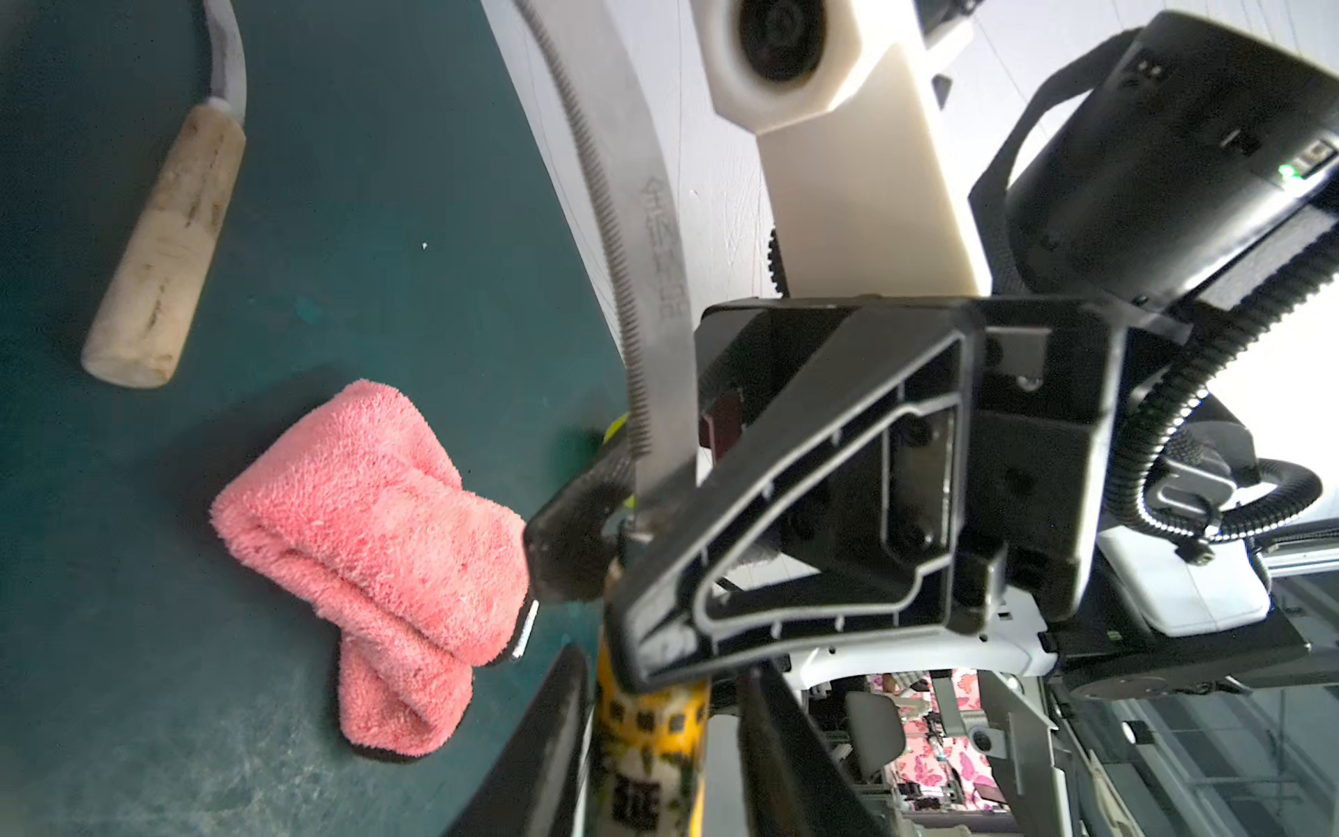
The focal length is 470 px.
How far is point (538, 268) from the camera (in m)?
0.476
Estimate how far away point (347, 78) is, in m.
0.301
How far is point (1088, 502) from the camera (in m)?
0.096
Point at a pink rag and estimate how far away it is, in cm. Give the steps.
Position in the image: (351, 515)
Edge pixels: (268, 450), (471, 668)
Apparent size = √((471 - 268)² + (668 - 450)²) = 298 px
Real size ≈ 12.0 cm
Distance = focal length · real size / apparent size = 470 · 12.0 / 298 = 18.9 cm
